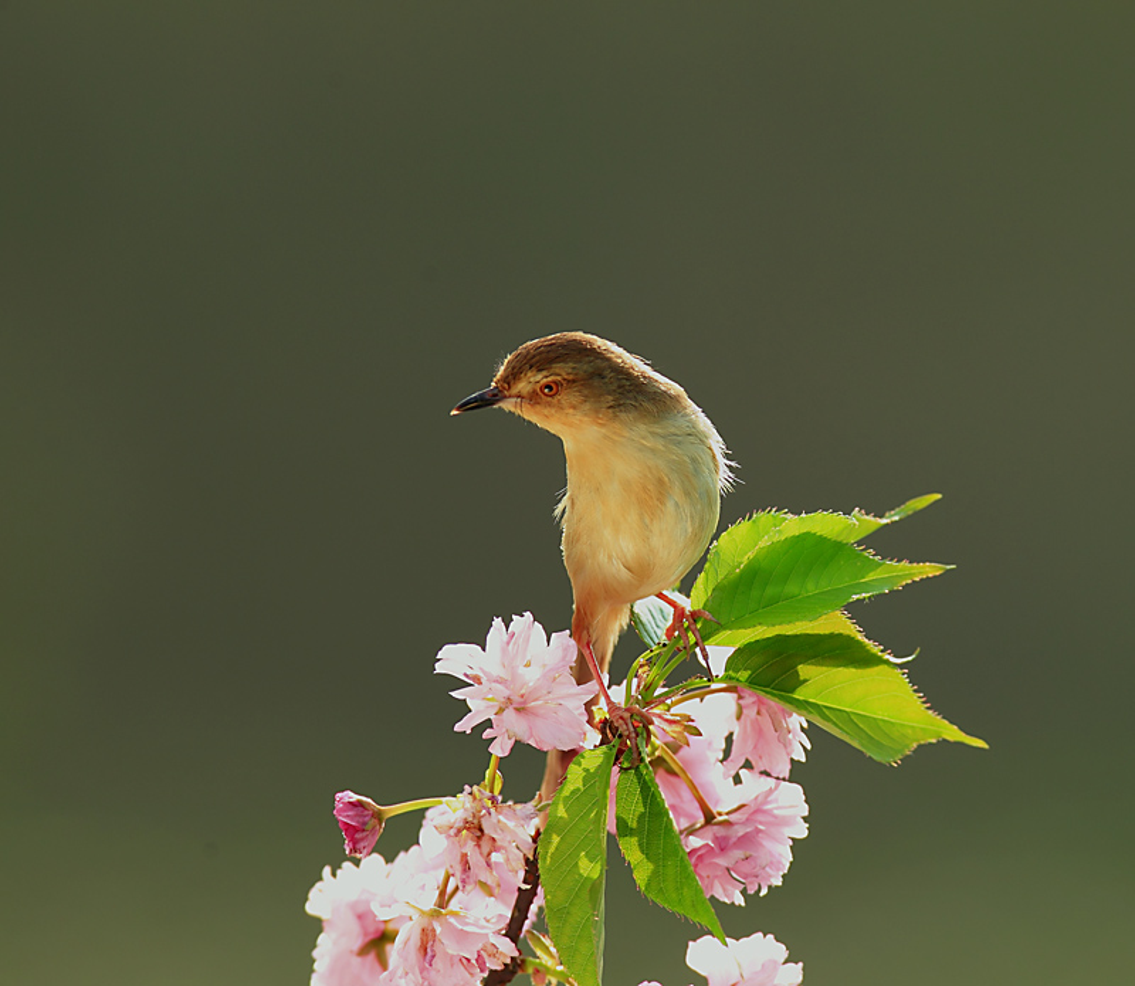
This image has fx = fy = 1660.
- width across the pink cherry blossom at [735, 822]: 3.5 centimetres.
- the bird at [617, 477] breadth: 3.9 centimetres.
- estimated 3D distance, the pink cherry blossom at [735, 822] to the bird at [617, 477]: 8.4 centimetres.
